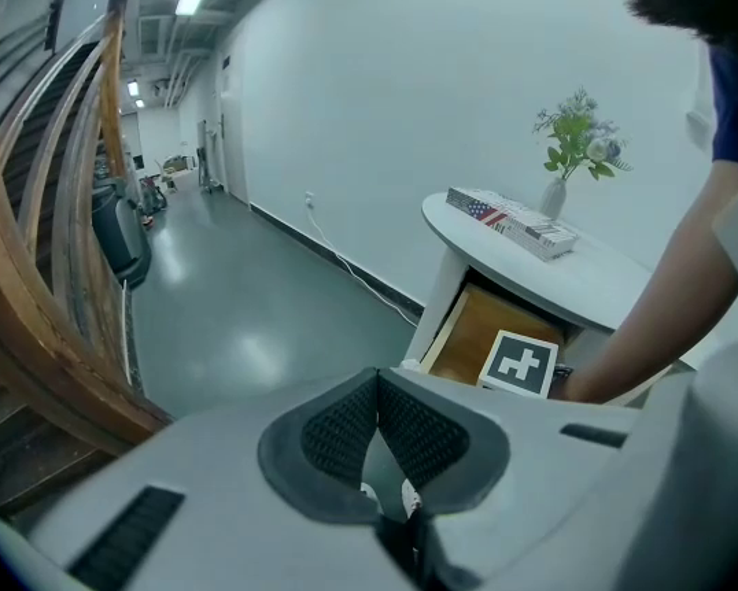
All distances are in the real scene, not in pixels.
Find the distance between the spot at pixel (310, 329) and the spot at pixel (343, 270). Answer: The actual distance between the spot at pixel (310, 329) and the spot at pixel (343, 270) is close to 0.523 m.
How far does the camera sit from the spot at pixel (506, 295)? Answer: The z-distance from the camera to the spot at pixel (506, 295) is 0.379 m.
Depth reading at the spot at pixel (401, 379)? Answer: In this image, the depth of the spot at pixel (401, 379) is roughly 0.097 m.
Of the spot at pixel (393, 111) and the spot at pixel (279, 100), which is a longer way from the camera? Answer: For the spot at pixel (393, 111) versus the spot at pixel (279, 100), the deeper object is the spot at pixel (279, 100).
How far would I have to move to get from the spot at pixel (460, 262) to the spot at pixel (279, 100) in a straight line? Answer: The actual distance between the spot at pixel (460, 262) and the spot at pixel (279, 100) is close to 1.723 m.
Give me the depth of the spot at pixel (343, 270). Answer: By my estimate, the spot at pixel (343, 270) is 1.429 m from the camera.
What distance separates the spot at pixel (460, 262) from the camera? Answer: From the lens, the spot at pixel (460, 262) is about 0.381 m away.
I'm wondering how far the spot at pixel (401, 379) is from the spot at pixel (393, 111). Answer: As the crow flies, the spot at pixel (393, 111) to the spot at pixel (401, 379) is 1.018 m.
